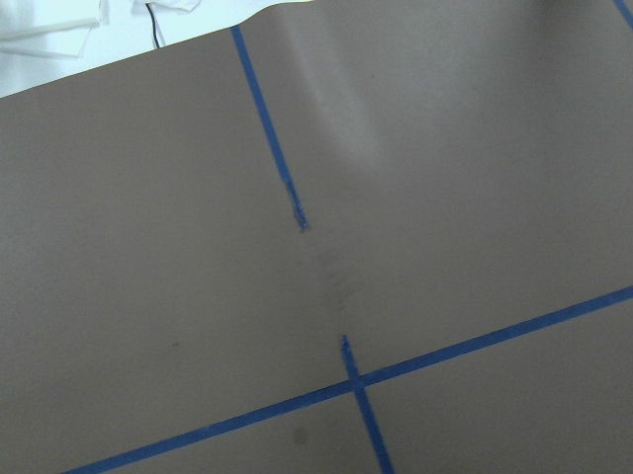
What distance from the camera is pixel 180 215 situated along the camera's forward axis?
1.481 ft

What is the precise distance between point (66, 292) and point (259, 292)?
0.610ft

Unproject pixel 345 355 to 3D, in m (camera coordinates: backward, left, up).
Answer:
(-0.403, -0.025, -0.101)

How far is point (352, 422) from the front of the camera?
38.7 centimetres

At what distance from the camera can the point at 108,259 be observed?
44.4 cm

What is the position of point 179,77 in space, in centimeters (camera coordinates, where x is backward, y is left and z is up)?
(-49.8, 14.9, 17.6)

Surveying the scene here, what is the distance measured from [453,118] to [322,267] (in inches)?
7.84

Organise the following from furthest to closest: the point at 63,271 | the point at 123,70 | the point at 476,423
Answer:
the point at 123,70 → the point at 63,271 → the point at 476,423

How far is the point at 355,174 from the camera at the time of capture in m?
0.451

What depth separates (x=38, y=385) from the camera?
1.361 feet

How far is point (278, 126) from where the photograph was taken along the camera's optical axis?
1.547ft

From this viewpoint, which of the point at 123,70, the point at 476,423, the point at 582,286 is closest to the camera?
the point at 476,423

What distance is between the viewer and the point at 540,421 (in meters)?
0.377

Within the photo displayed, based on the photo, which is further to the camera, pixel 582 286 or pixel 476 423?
pixel 582 286

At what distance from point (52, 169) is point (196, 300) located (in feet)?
0.701

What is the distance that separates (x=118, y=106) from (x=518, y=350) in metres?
0.464

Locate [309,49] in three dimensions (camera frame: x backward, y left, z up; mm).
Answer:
(-496, 9, 205)

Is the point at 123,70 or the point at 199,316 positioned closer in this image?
the point at 199,316

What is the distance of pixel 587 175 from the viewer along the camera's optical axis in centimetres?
43.3

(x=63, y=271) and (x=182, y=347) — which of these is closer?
(x=182, y=347)

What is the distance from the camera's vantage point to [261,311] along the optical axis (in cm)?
41.9

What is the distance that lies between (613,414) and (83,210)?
20.22 inches

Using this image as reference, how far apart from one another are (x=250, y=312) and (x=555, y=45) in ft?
1.349
